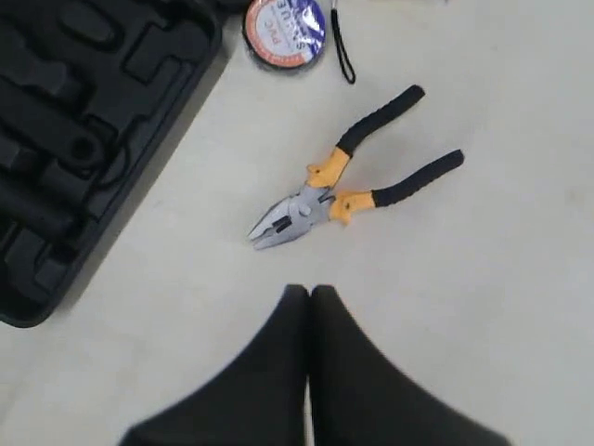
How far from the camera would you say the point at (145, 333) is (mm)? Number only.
300
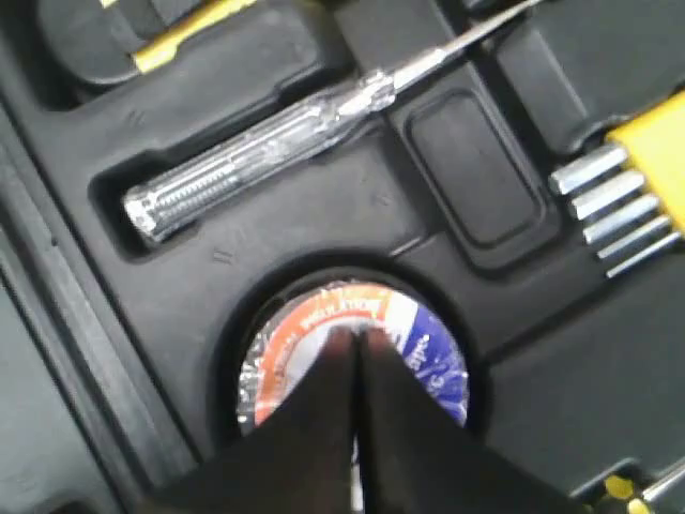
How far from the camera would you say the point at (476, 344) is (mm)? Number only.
132
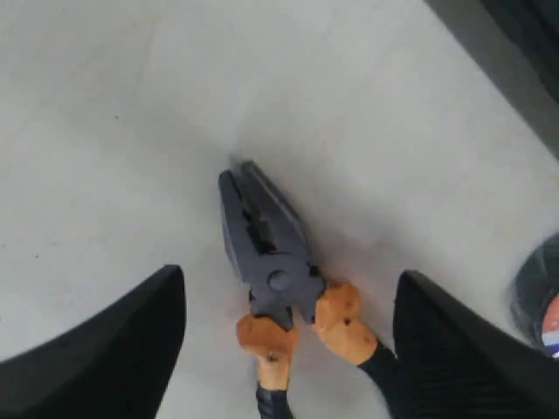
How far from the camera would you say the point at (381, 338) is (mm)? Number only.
175
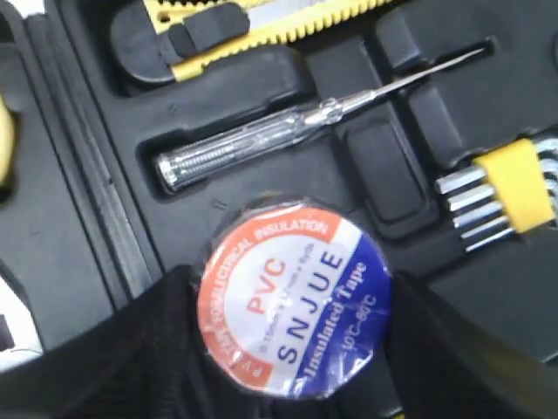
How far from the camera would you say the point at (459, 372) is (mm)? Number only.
74
